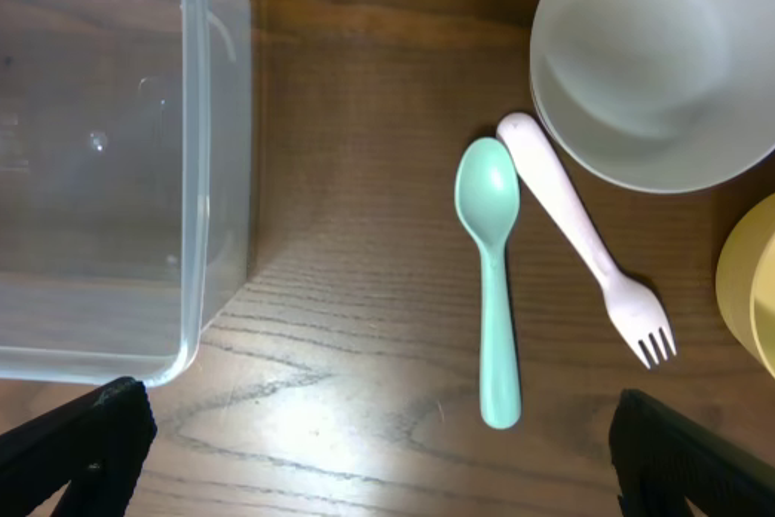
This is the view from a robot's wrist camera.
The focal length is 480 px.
* **the pink fork at <587, 235> distance from fingertips (inches):** 8
* **depth at the teal spoon at <493, 281> (inches):** 10
* **gripper-frame in-plane end effector move to the white bowl at <676, 72> (inches):** right 6, up 2
* **the white bowl at <676, 72> camera distance (inches):** 10
* **required lateral move for the teal spoon at <493, 281>:** right
